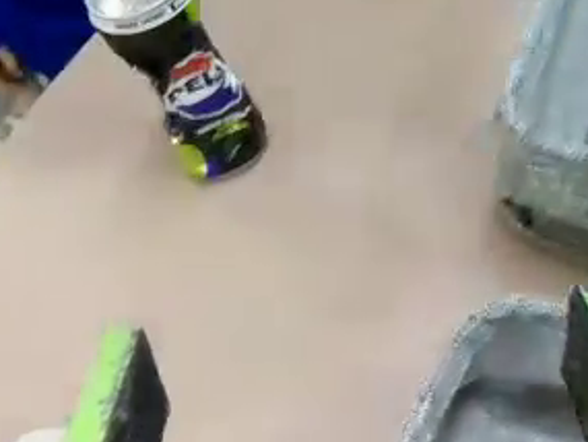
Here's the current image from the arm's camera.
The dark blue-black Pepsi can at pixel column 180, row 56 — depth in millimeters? approximately 354 millimetres
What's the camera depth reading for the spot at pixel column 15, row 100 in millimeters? approximately 1733 millimetres
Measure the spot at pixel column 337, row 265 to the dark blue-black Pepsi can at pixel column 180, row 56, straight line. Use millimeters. approximately 130 millimetres
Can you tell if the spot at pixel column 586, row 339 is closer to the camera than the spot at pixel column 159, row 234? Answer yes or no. yes
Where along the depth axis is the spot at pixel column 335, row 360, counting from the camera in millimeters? approximately 353 millimetres
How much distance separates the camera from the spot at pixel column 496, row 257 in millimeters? approximately 364 millimetres
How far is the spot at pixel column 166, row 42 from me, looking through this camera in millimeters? approximately 338 millimetres
